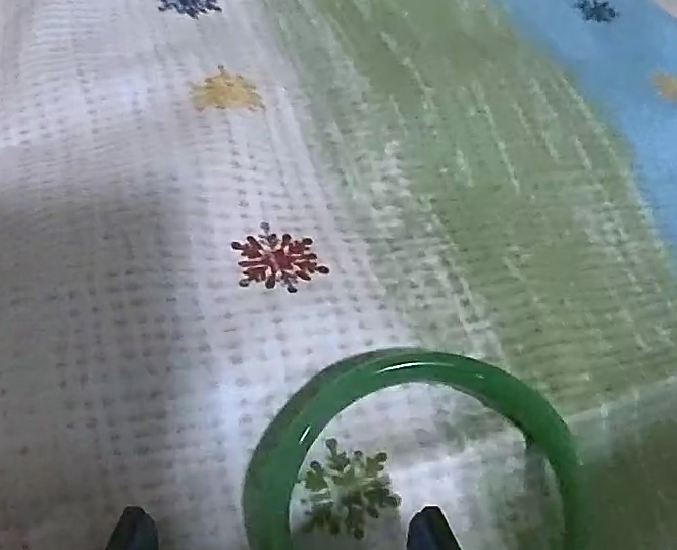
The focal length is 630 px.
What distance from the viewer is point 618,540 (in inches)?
5.21

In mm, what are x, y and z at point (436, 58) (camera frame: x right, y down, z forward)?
(36, -78, 214)

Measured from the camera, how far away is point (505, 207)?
0.181 meters

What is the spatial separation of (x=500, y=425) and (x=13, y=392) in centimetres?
11.1

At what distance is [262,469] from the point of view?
0.408 feet

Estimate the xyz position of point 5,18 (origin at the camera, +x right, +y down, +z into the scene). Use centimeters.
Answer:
(-11.2, -9.5, 18.5)

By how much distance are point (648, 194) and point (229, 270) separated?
149mm

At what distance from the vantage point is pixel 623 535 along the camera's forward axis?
0.437ft

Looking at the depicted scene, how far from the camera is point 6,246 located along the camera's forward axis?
0.454 feet

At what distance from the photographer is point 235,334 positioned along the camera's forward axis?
0.458ft

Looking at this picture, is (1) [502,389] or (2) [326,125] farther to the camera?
(2) [326,125]

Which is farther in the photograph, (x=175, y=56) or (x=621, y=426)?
(x=175, y=56)

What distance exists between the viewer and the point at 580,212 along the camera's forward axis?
0.617 ft

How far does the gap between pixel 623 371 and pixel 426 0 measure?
0.161 m

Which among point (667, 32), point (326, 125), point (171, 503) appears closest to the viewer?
point (171, 503)

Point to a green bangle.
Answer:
(562, 434)

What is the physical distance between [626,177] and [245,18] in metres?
0.142

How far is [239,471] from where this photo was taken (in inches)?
4.84
